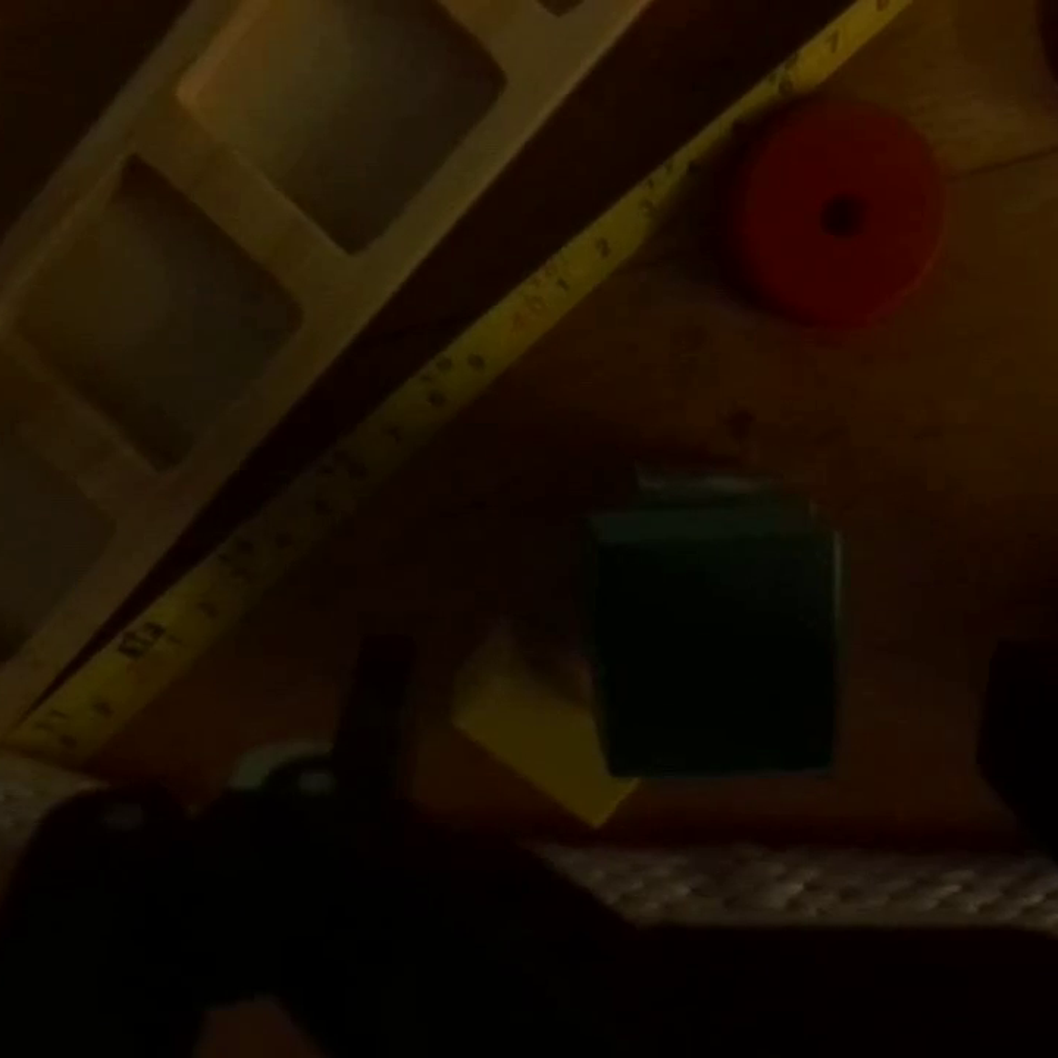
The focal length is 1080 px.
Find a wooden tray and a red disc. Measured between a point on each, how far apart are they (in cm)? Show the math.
Wooden tray: pixel (318, 122), depth ≈ 18.6 cm
Red disc: pixel (833, 218), depth ≈ 18.6 cm
Offset across the image ≈ 9.0 cm
Depth offset = 18.6 − 18.6 = 0.0 cm
Straight-line distance = √(offset across the image² + depth offset²) = √(9.0² + 0.0²) = 9.0 cm
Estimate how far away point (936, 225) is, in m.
0.18
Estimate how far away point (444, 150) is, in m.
0.19
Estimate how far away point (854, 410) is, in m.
0.20
